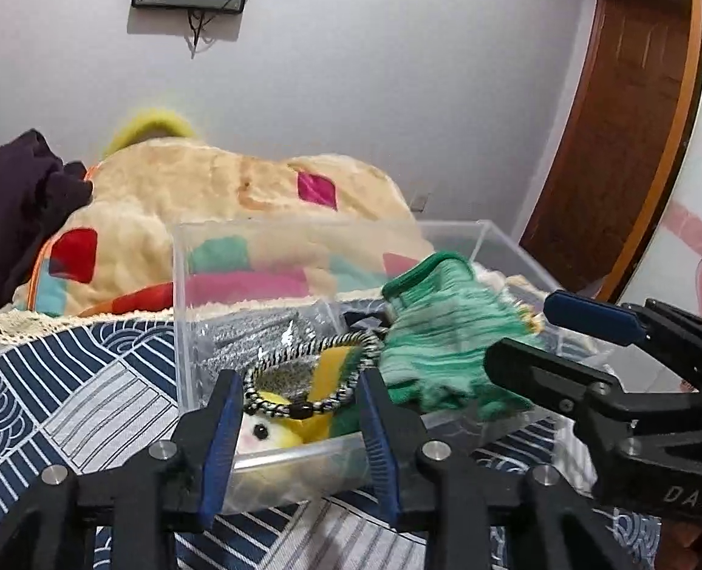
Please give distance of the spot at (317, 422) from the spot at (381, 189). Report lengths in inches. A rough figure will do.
29
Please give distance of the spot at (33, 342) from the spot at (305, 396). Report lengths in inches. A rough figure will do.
8
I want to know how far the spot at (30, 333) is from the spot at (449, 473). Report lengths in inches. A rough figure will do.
12
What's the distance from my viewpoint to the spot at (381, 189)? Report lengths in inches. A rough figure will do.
33
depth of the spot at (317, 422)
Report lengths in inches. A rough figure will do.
6
